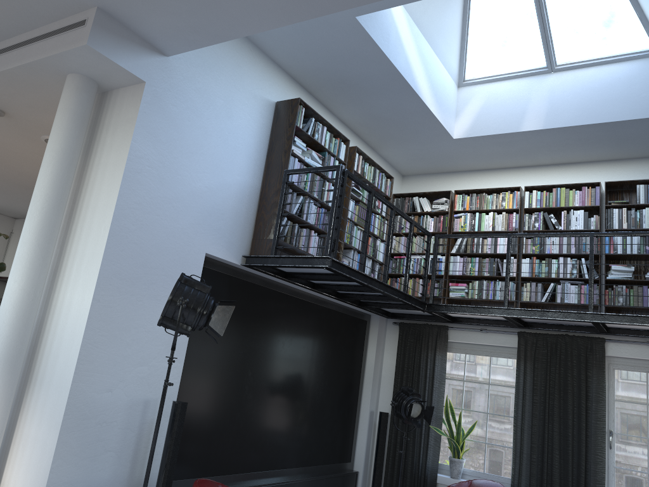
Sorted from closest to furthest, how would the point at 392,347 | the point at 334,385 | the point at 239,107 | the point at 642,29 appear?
the point at 239,107, the point at 642,29, the point at 334,385, the point at 392,347

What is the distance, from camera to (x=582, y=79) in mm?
6214

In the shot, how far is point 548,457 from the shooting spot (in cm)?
615

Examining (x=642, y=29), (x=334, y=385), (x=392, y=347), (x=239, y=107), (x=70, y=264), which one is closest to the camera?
(x=70, y=264)

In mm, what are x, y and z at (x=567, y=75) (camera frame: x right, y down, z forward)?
(2735, -1640, 6319)

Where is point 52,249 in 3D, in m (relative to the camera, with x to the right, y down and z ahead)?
(-1.98, 0.21, 4.09)

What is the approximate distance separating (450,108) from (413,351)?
3103mm

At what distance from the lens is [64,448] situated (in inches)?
144

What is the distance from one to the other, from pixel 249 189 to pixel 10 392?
253 centimetres

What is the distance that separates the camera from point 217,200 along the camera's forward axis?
4.95 m

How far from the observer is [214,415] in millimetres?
5007

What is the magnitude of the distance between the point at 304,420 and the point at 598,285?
3.68 m

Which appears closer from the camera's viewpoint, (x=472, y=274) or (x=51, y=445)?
(x=51, y=445)

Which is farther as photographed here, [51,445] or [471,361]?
[471,361]

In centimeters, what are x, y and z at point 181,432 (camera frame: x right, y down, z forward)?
(-108, 161, 426)

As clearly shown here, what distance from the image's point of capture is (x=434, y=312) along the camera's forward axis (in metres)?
6.45

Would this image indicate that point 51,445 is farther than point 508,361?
No

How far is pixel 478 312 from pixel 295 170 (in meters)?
2.64

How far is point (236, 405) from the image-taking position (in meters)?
5.25

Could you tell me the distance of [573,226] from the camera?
6.55 m

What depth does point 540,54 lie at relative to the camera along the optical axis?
636 centimetres

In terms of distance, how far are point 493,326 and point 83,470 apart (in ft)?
16.1

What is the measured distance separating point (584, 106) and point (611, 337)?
256cm
